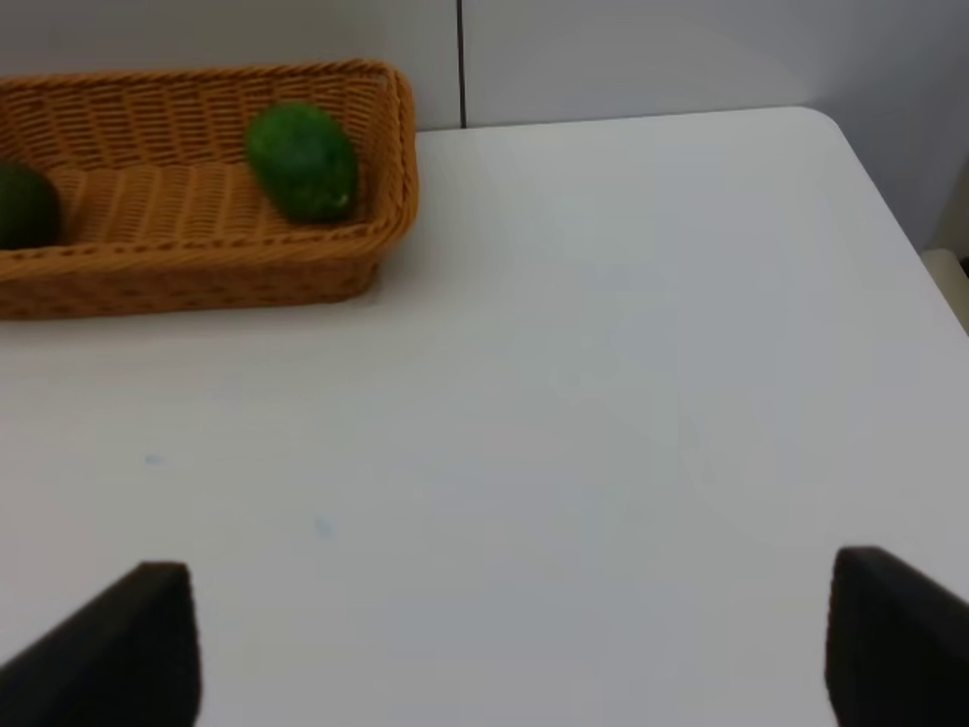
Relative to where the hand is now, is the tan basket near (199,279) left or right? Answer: Left.
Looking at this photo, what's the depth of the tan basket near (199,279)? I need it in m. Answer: 0.514 m.
